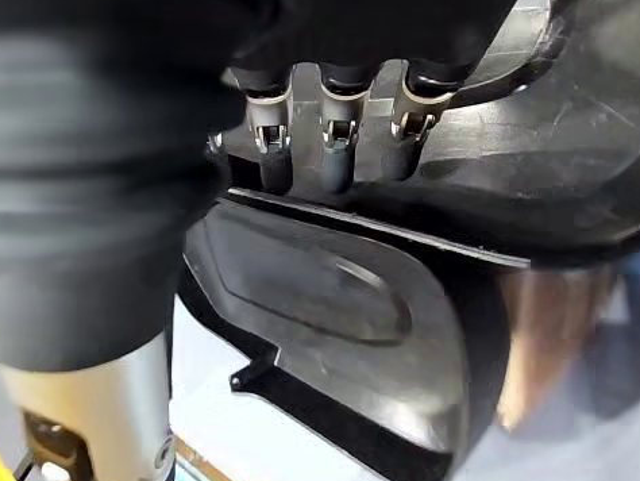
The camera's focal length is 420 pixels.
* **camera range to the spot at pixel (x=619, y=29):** 5.3 inches
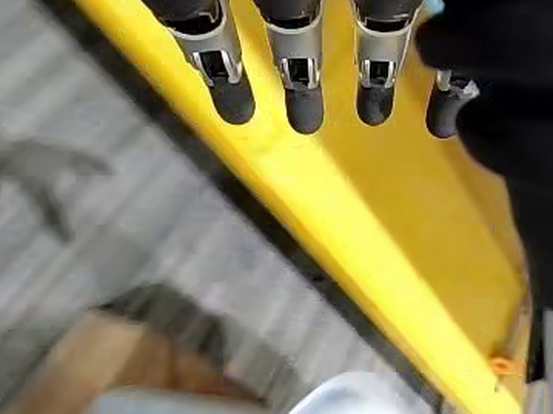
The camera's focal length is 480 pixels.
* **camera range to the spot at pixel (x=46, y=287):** 23.0 inches
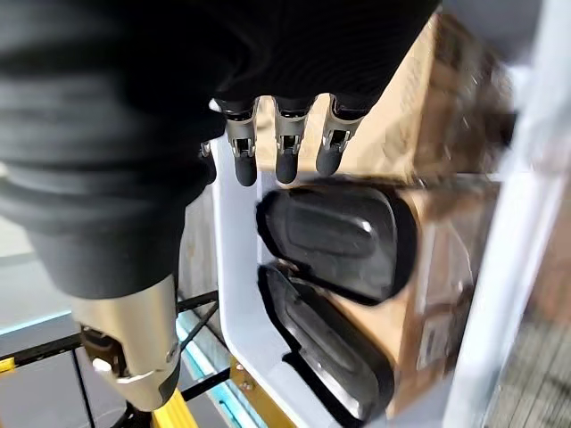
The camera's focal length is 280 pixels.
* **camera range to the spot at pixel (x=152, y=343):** 2.9 inches
